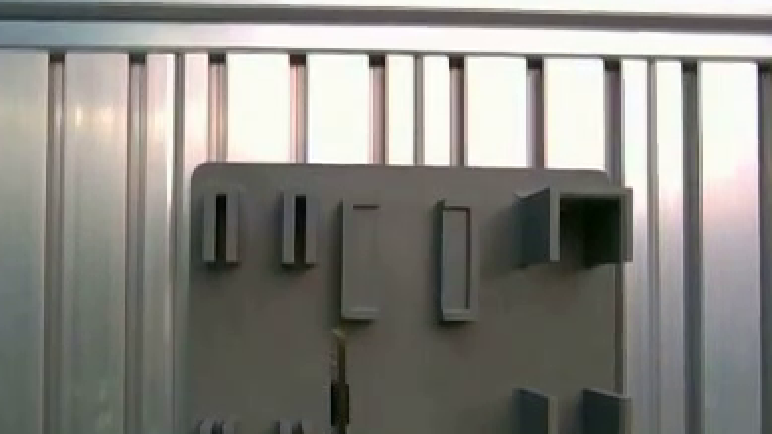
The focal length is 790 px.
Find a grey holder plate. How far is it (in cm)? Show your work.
Position in the image: (469, 284)
Edge pixels: (187, 394), (624, 398)
Apparent size = sqrt((624 - 187)^2 + (398 - 394)^2) = 437 px
Real size ≈ 20.0 cm
Distance = focal length * real size / apparent size = 790 * 20.0 / 437 = 36.2 cm
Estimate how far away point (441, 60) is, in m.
0.392
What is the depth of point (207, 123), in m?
0.388
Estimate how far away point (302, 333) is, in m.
0.379
